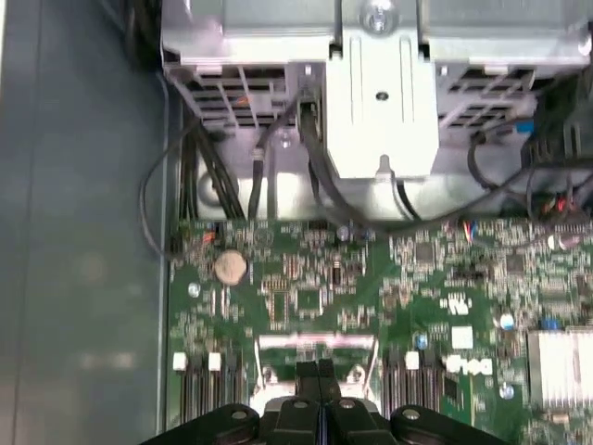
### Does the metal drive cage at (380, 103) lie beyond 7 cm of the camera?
yep

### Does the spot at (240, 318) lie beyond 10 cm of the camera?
yep

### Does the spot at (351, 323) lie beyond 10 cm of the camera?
yep

